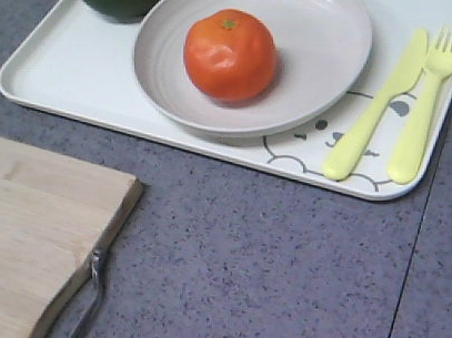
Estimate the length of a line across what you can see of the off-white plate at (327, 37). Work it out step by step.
Real size ≈ 19.0 cm
Opposite edges: (134, 65), (364, 65)
Size in the image = 364 − 134 = 230 px
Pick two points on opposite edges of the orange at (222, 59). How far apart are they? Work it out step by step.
Real size ≈ 7.1 cm
Opposite edges: (186, 72), (274, 42)
Size in the image = √((274 − 186)² + (72 − 42)²) = 93 px
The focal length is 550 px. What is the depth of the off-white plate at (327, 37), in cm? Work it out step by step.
Depth = focal length × real size ÷ size in the image = 550 × 19.0 ÷ 230 = 45.4 cm
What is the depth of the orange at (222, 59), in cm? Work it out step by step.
Depth = focal length × real size ÷ size in the image = 550 × 7.1 ÷ 93 = 42.0 cm
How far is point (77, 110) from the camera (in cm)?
46.8
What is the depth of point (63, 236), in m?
0.388
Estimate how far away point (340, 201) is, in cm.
40.0
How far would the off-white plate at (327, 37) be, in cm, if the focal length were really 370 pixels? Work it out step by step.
Depth = focal length × real size ÷ size in the image = 370 × 19.0 ÷ 230 = 30.6 cm
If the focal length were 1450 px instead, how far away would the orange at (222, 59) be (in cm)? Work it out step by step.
Depth = focal length × real size ÷ size in the image = 1450 × 7.1 ÷ 93 = 110.7 cm
